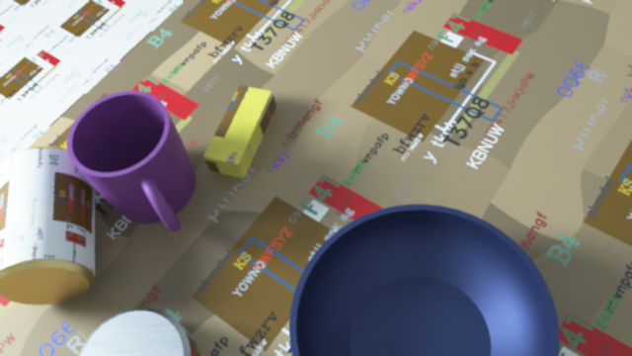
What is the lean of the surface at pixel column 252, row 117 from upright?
89°
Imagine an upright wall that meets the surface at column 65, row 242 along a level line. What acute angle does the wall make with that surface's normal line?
50°
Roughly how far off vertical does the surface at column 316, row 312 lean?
38°
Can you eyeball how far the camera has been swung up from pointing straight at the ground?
32°
